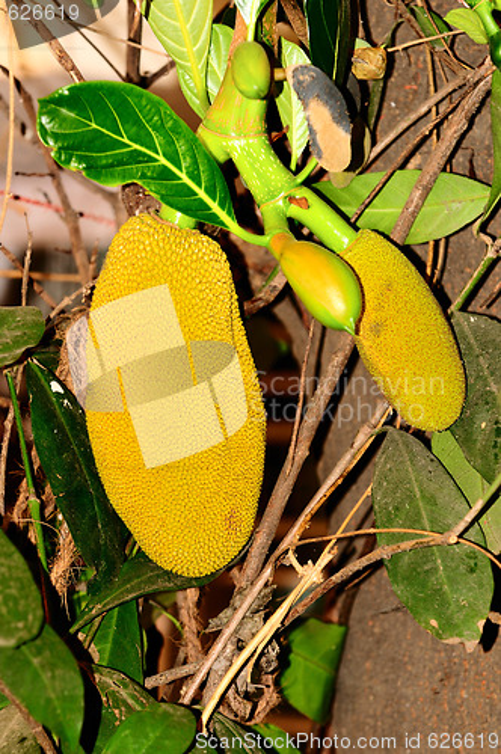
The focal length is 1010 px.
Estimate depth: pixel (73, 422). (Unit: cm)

approximately 58.5 centimeters

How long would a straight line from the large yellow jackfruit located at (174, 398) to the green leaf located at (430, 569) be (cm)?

approximately 18.2 centimeters

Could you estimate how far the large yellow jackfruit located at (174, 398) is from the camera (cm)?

approximately 50.1 centimeters

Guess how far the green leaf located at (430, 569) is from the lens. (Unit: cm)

approximately 56.7 centimeters

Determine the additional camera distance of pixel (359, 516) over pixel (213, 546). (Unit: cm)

approximately 19.5 centimeters

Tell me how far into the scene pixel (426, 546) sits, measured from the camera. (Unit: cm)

approximately 56.9 centimeters

